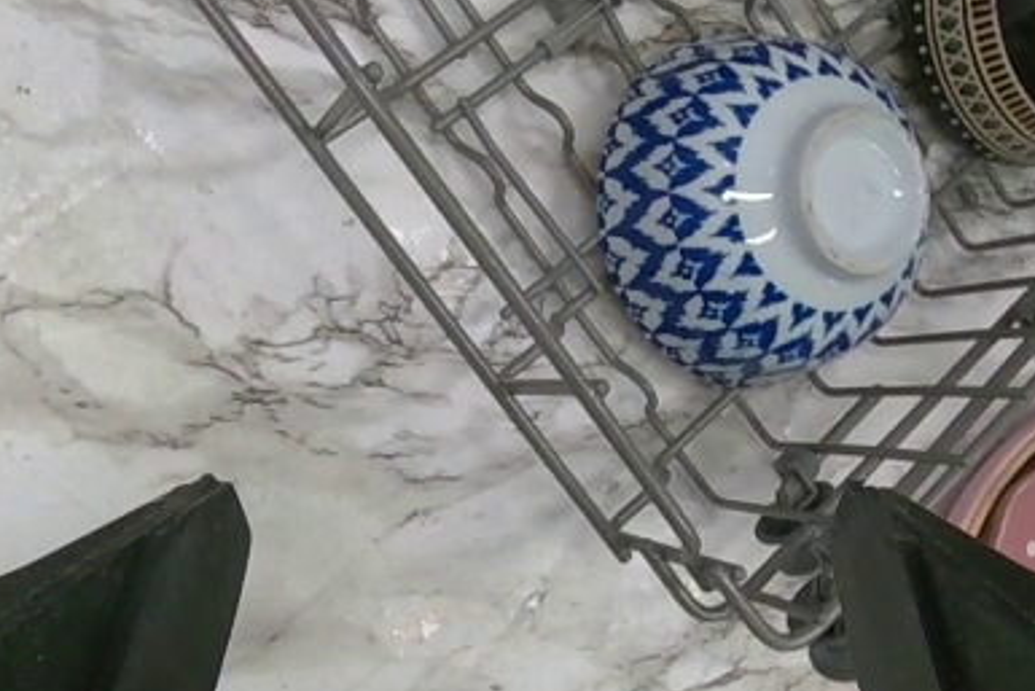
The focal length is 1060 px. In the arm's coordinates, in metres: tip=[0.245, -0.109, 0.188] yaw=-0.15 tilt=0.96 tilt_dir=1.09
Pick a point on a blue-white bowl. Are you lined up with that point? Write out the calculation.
Blue-white bowl: at (764, 184)
Where the gripper would land if lowered vertically: (304, 452)
Error right in the picture ≈ 0.116 m
Error up in the picture ≈ 0.077 m
Picture right, in the arm's axes = (cos(yaw), sin(yaw)) = (cos(-0.15), sin(-0.15)) = (0.989, -0.149)
Picture up, in the arm's axes = (-sin(yaw), cos(yaw)) = (0.149, 0.989)
Move = error right × picture right + error up × picture up = 0.116 × (0.989, -0.149) + 0.077 × (0.149, 0.989) = (0.126, 0.059) m
New position = tip + move = (0.245, -0.109) + (0.126, 0.059) = (0.371, -0.050) m
Distance to move = √(0.126² + 0.059²) = 0.139 m
Lined up (within 0.02 m)? 0.139 ≥ 0.02, so no
